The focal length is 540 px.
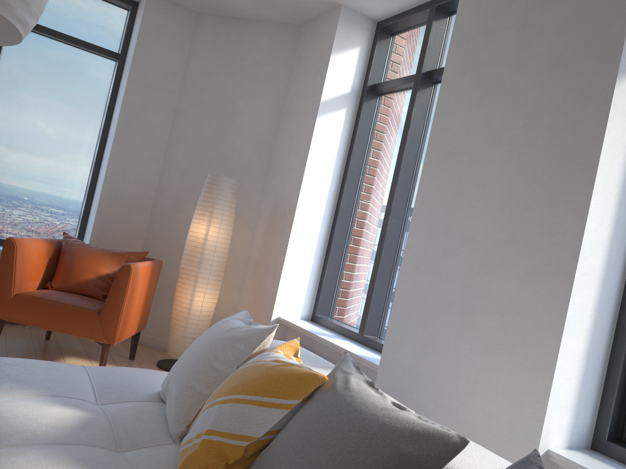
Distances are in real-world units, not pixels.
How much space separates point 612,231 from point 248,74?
3399 millimetres

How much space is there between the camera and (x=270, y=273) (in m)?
4.19

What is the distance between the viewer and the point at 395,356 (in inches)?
111

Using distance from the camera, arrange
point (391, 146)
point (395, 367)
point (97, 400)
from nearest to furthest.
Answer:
point (97, 400) < point (395, 367) < point (391, 146)

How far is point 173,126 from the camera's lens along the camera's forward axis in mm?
4858

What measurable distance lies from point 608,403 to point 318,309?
2281mm

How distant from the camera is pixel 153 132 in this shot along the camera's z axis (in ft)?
15.7

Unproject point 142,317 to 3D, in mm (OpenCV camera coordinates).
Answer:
(-1264, 615, 4024)

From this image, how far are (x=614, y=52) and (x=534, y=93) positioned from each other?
357 millimetres

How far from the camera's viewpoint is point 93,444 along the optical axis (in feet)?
5.49

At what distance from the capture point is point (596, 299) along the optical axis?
2.15 m

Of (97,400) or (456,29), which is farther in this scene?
(456,29)

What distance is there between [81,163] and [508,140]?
3.90 metres

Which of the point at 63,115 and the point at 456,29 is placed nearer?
the point at 456,29

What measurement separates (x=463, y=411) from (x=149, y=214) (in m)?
3.39

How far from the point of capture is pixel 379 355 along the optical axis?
132 inches

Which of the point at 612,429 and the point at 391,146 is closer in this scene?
the point at 612,429

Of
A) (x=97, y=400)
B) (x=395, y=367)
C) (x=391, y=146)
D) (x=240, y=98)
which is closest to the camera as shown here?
(x=97, y=400)

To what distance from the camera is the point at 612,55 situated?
212 centimetres

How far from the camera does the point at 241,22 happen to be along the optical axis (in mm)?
4780

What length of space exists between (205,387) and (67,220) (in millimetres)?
3626

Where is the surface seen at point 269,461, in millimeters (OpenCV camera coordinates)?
(-112, 591, 1408)

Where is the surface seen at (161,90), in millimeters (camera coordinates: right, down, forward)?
(-1337, -1278, 4792)
